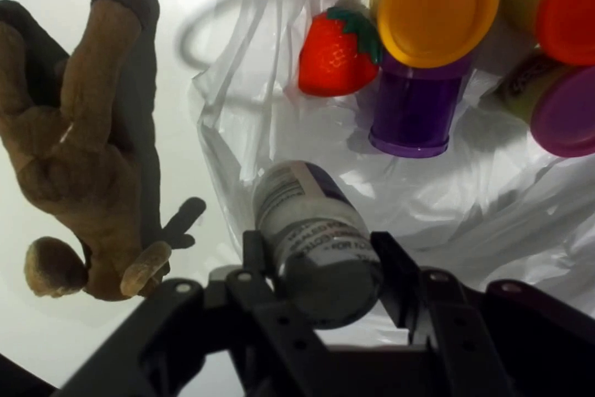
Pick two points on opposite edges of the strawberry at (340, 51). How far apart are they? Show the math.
Real span ~ 4.1 cm
Endpoints: (301, 50), (381, 54)
Span in the image = sqrt((381 - 301)**2 + (54 - 50)**2) = 80 px
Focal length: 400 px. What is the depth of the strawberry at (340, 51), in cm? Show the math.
Distance from the camera = focal length * real span / span in the image = 400 * 4.1 / 80 = 20.5 cm
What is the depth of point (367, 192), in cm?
29.7
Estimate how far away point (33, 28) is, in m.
0.24
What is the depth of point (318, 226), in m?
0.15
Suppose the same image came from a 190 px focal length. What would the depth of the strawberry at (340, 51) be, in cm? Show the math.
Distance from the camera = focal length * real span / span in the image = 190 * 4.1 / 80 = 9.7 cm
